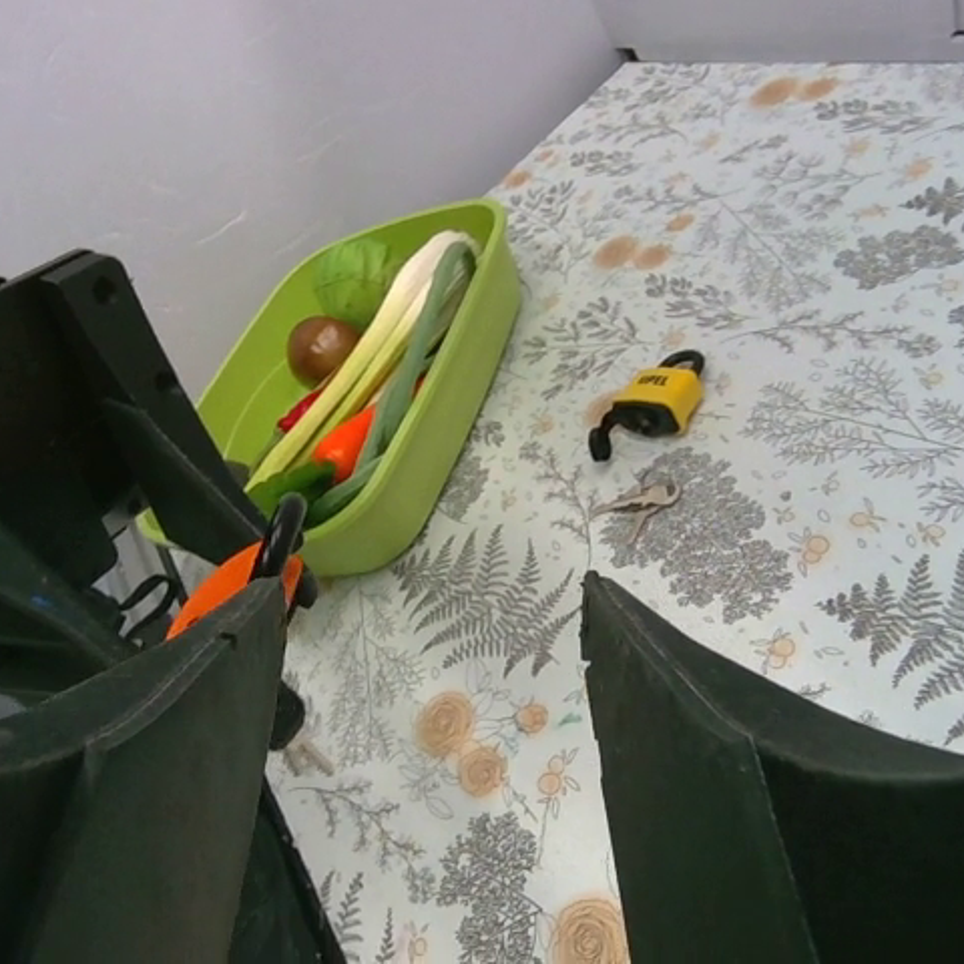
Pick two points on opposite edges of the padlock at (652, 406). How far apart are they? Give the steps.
Physical span ~ 7.9 cm
Edges: (589, 444), (700, 379)
Span in pixels = sqrt((700 - 589)**2 + (444 - 379)**2) = 129 px
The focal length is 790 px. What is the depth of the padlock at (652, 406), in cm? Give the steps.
Distance = focal length * physical span / span in pixels = 790 * 7.9 / 129 = 48.4 cm
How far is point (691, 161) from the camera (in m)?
0.674
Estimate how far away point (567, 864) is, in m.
0.375
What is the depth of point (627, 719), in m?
0.111
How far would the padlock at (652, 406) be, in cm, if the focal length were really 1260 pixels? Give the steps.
Distance = focal length * physical span / span in pixels = 1260 * 7.9 / 129 = 77.2 cm
